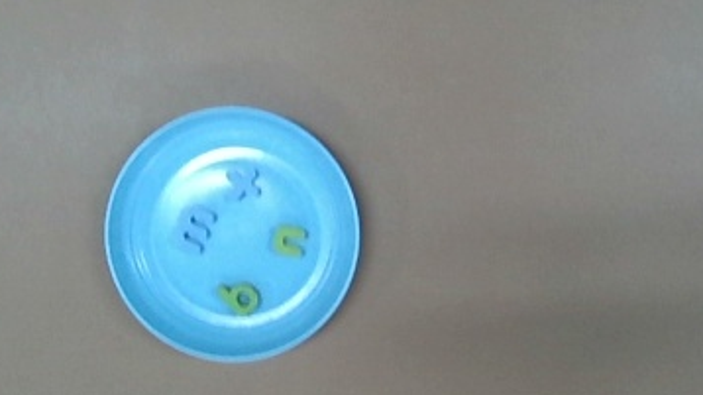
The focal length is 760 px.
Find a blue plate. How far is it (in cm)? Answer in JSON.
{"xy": [232, 230], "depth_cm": 61.3}
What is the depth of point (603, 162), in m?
0.619
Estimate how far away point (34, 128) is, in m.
0.614
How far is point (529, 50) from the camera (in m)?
0.614
